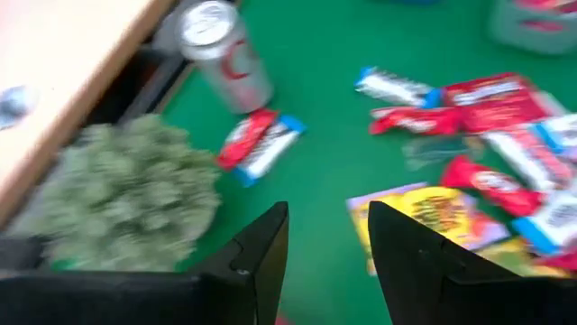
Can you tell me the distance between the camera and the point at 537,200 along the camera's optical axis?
26.1 cm

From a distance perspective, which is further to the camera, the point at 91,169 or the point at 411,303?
the point at 91,169

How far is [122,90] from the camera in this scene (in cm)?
43.8

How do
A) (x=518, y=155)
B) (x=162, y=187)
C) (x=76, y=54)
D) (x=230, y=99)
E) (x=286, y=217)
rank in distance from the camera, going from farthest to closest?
(x=76, y=54) → (x=230, y=99) → (x=518, y=155) → (x=162, y=187) → (x=286, y=217)

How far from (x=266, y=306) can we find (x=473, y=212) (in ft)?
0.857

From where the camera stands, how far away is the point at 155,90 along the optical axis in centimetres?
40.8

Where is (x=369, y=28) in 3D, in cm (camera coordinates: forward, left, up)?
(38.5, -10.3, 18.2)

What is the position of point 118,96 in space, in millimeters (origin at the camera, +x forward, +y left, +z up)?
(435, 259, 104)

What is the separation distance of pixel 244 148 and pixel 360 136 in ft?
0.439

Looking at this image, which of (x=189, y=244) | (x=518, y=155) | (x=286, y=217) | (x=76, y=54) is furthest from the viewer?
(x=76, y=54)

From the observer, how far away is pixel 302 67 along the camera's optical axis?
0.384m

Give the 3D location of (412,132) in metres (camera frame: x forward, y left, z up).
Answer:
(0.322, -0.134, 0.037)

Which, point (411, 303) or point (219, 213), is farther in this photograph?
point (219, 213)

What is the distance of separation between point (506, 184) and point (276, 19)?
355 mm

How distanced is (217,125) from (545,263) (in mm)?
364

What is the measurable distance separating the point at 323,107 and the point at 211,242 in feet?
0.672

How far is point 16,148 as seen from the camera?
0.407 m

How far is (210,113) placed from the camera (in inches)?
15.30

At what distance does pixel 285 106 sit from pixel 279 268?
0.299 meters

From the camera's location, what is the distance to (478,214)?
0.878 ft

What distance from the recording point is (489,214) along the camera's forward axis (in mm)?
280

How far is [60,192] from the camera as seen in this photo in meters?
0.221

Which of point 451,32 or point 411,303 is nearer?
point 411,303
